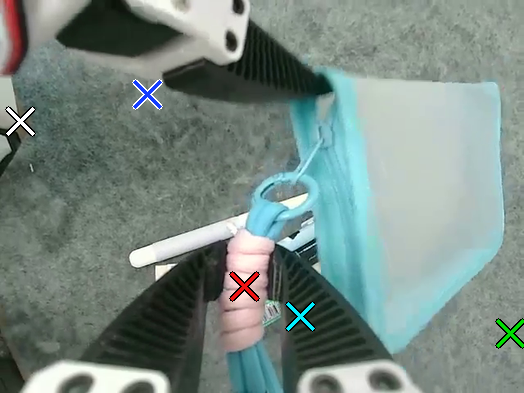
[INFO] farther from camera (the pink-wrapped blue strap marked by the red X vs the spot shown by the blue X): the spot shown by the blue X
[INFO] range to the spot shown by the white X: 22 cm
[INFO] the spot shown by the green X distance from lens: 30 cm
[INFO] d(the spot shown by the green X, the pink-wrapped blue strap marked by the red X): 28 cm
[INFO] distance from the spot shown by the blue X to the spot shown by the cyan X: 19 cm
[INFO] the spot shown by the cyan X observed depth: 9 cm
